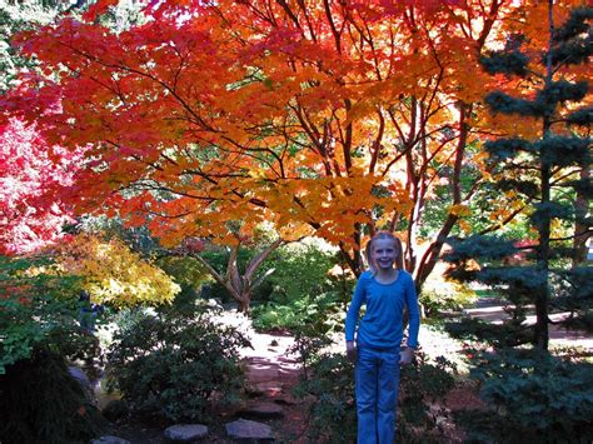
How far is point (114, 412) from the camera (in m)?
5.32
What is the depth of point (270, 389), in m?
6.38
